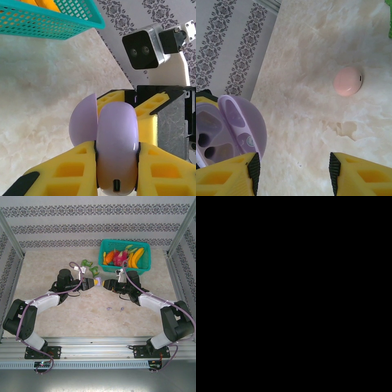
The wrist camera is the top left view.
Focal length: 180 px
How far ahead along the tool axis is the teal basket located at (32,20) from the TCP? [cm] No need to be exact. Digits only.
24
how much left or right till im lined up with the teal basket located at (32,20)
[cm] No need to be exact.
14 to the left
